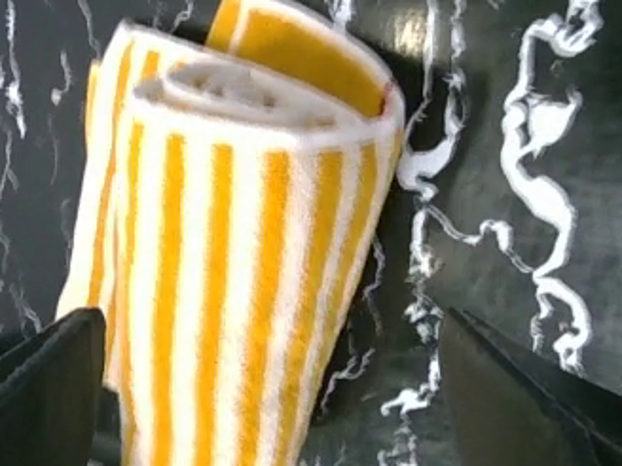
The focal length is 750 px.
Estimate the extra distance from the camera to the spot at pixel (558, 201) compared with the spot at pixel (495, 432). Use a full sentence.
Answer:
The extra depth of the spot at pixel (558, 201) over the spot at pixel (495, 432) is 5.7 inches.
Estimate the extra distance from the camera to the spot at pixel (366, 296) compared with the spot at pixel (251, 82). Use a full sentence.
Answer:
The extra depth of the spot at pixel (366, 296) over the spot at pixel (251, 82) is 2.6 inches.
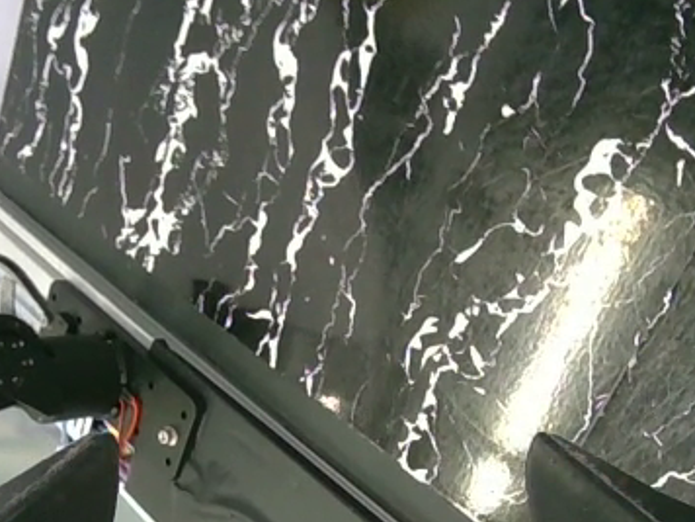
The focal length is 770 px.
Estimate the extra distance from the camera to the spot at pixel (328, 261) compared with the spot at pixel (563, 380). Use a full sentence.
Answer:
The extra depth of the spot at pixel (328, 261) over the spot at pixel (563, 380) is 3.6 inches.
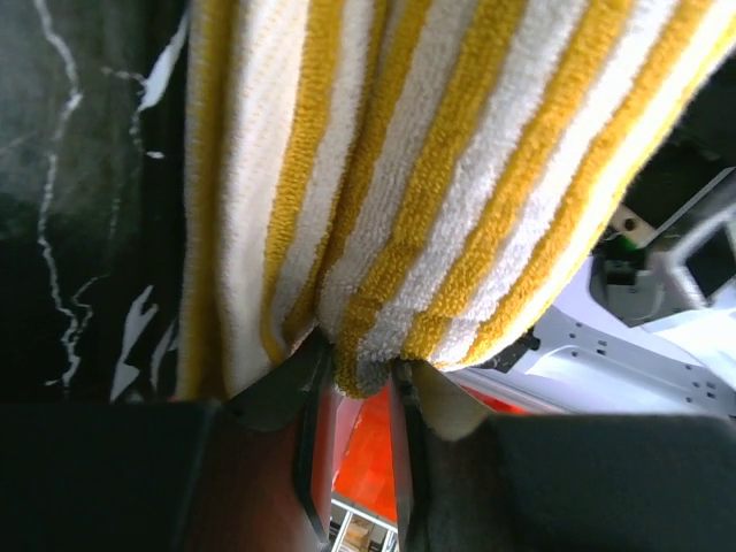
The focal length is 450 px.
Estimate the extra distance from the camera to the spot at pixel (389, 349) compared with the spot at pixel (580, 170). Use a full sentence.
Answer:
The extra depth of the spot at pixel (389, 349) over the spot at pixel (580, 170) is 1.1 inches.
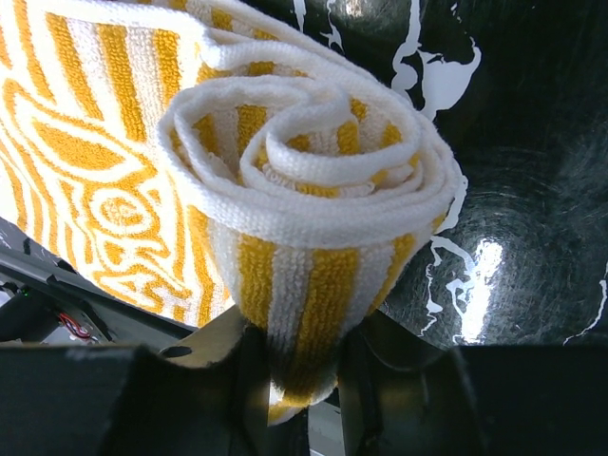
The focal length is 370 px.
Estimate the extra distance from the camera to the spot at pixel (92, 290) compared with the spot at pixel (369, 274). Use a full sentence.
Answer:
The extra depth of the spot at pixel (92, 290) over the spot at pixel (369, 274) is 12.2 inches.
